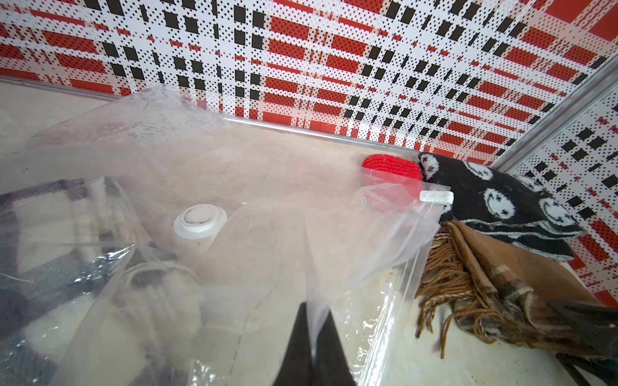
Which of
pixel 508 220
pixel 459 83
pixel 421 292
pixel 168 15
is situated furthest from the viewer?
pixel 459 83

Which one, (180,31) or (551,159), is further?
(551,159)

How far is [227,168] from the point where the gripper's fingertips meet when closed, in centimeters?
32.7

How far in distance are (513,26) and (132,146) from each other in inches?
28.42

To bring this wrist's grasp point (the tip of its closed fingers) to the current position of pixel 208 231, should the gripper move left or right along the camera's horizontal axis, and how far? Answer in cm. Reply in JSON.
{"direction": "left", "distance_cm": 13.6}

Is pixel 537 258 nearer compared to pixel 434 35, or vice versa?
pixel 537 258

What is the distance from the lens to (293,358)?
6.4cm

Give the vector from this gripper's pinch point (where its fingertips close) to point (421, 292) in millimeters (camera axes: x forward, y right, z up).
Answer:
(223, 163, -90)

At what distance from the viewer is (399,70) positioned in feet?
1.530

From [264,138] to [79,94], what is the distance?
0.356m

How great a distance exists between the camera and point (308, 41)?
411mm

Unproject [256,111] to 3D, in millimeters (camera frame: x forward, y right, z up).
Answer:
(506, -126, 173)

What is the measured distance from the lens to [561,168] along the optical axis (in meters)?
0.543

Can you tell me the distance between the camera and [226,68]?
43.5 centimetres

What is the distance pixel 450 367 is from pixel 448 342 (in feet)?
0.091

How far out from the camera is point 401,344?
0.276 m

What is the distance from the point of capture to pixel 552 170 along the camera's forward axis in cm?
55.8

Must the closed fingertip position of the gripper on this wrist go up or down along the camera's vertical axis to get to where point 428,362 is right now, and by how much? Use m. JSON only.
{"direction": "down", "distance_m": 0.152}

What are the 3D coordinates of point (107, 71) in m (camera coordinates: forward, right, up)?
(0.413, -0.389, 0.213)

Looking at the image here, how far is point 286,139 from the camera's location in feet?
1.518

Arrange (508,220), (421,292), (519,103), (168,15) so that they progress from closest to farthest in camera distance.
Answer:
(421,292), (168,15), (508,220), (519,103)

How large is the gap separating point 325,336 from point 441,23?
1.748 feet

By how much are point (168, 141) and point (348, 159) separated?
348 millimetres

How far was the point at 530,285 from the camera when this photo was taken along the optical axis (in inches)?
12.90

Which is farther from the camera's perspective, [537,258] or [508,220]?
[508,220]

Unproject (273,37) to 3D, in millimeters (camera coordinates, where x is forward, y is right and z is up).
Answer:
(401, -69, 267)

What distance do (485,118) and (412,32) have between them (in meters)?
0.318
